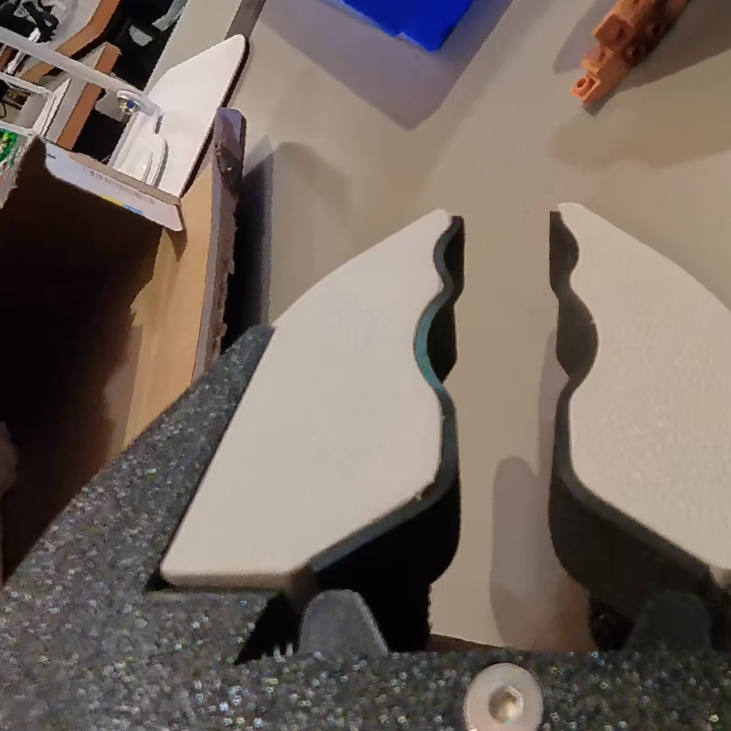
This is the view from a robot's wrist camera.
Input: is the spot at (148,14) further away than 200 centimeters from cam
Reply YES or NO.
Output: NO
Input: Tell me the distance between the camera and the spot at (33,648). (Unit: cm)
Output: Approximately 7.0 centimeters
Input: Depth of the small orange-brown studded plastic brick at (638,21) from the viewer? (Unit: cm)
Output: Approximately 15.4 centimeters
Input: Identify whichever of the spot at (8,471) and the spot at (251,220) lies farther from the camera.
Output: The spot at (8,471)
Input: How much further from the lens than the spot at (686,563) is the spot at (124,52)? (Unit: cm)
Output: Approximately 182.5 centimeters
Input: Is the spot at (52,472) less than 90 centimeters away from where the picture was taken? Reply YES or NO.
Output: YES
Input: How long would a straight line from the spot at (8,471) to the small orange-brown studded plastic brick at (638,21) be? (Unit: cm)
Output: Approximately 41.0 centimeters
